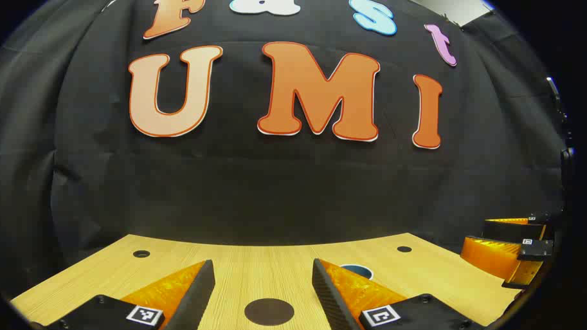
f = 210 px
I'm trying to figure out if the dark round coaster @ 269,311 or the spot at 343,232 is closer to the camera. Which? dark round coaster @ 269,311
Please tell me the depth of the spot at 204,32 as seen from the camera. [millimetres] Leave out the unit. 497
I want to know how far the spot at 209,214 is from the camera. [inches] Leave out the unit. 21.9
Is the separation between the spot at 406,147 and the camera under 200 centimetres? yes
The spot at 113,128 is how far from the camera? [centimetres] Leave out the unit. 48.3
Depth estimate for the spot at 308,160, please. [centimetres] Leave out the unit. 59.7
